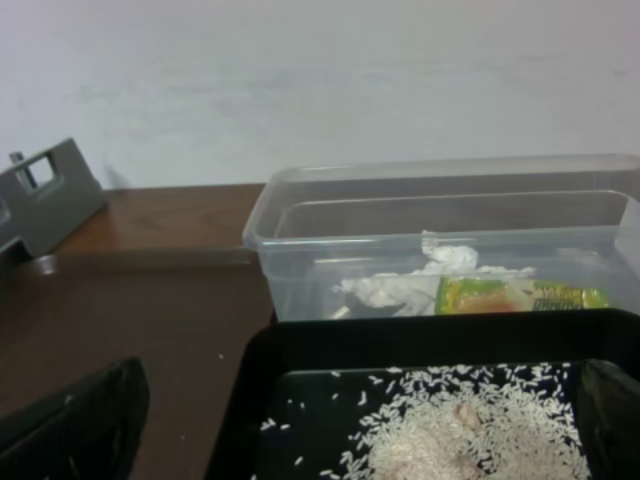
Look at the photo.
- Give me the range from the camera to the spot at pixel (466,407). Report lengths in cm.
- 27.3 centimeters.
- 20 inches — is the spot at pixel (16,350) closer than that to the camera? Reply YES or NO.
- YES.
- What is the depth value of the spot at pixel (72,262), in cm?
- 48.9 centimeters.
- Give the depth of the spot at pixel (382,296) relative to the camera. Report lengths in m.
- 0.328 meters.
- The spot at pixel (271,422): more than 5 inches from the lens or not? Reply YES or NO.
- YES.
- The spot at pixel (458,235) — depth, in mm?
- 268 millimeters.
